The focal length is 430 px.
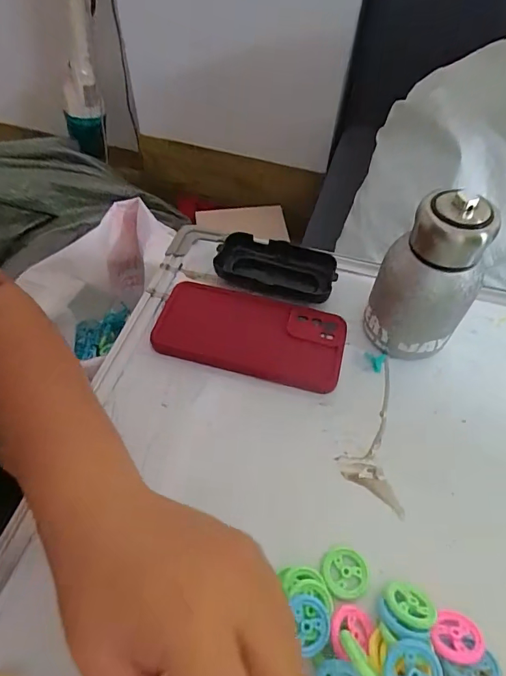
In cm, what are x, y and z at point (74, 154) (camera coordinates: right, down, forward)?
(-46.4, -47.6, 112.6)

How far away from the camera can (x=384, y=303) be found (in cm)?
34.1

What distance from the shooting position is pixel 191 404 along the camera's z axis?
1.149 feet

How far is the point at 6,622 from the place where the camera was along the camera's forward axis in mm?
256

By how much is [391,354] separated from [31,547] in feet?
0.984

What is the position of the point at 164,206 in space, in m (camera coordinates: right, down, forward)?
(-0.221, -0.329, 1.088)

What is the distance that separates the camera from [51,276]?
638 mm

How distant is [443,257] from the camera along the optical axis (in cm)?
29.4

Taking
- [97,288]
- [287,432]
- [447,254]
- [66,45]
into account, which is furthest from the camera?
[66,45]

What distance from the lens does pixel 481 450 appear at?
379 mm

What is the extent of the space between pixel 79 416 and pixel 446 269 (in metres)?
0.260

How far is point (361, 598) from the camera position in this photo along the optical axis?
0.864 feet

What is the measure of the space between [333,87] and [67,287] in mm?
636

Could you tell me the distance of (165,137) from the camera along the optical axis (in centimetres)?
118.5

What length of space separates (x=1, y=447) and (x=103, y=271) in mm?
441

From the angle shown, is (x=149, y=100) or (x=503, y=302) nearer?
(x=503, y=302)

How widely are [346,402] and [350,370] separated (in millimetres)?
34

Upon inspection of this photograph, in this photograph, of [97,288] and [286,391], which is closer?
[286,391]

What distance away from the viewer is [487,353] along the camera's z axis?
0.374 meters

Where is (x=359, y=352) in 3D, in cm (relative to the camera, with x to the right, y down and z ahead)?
(9.3, 1.3, 37.6)

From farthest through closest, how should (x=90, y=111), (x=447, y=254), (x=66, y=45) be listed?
(x=90, y=111), (x=66, y=45), (x=447, y=254)

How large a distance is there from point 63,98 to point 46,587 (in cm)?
123.9
